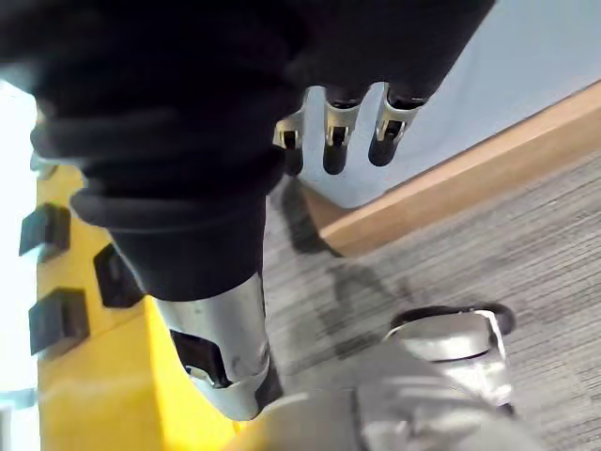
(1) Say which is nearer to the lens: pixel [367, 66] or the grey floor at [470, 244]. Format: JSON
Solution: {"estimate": "pixel [367, 66]"}
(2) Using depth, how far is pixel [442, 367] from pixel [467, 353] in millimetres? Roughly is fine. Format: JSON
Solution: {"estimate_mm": 28}
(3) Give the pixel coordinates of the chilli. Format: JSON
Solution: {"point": null}
